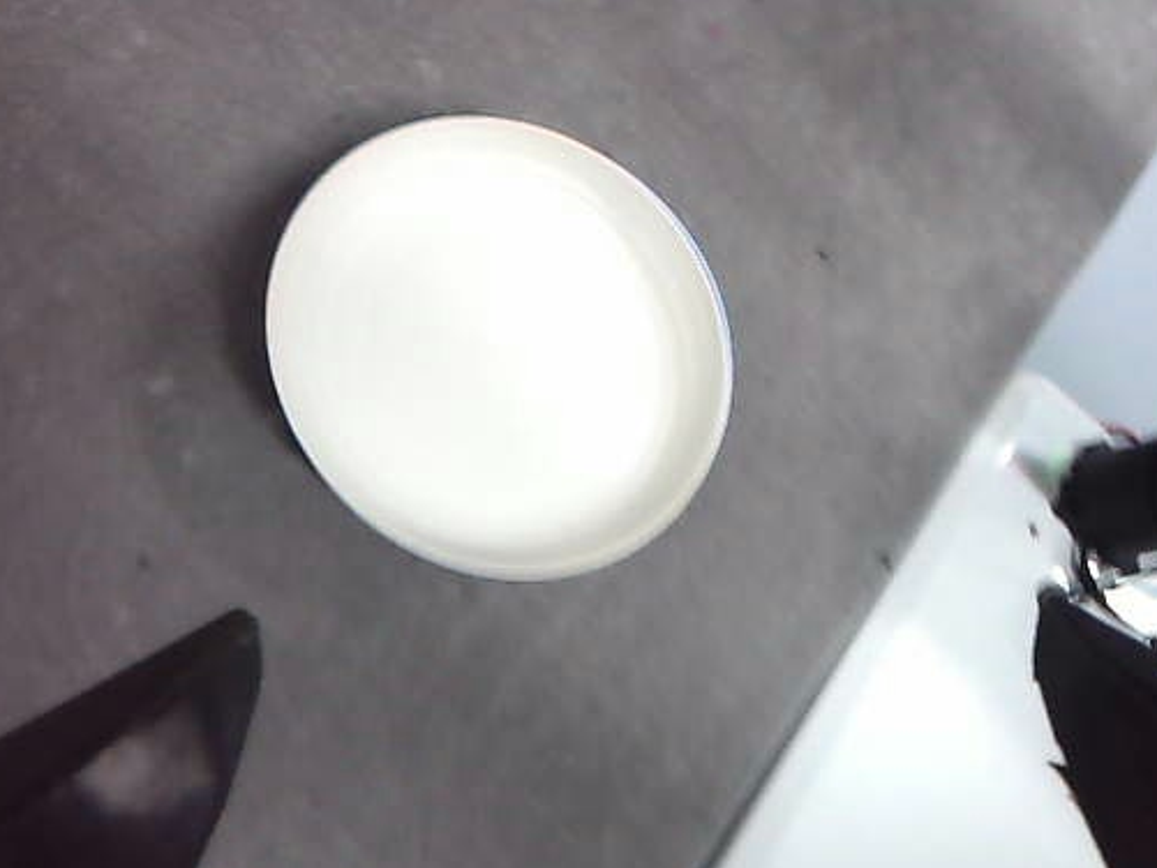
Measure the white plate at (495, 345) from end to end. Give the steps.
Physical size ≈ 20.7 cm
Edges: (293, 212), (701, 483)
Apparent size = √((701 − 293)² + (483 − 212)²) = 490 px
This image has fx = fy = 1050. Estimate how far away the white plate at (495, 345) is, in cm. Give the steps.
Distance = focal length × physical size ÷ apparent size = 1050 × 20.7 ÷ 490 = 44.4 cm
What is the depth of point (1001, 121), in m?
0.630
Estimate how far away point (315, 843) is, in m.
0.396
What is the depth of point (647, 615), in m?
0.471
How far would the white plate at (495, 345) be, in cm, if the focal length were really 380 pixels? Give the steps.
Distance = focal length × physical size ÷ apparent size = 380 × 20.7 ÷ 490 = 16.1 cm
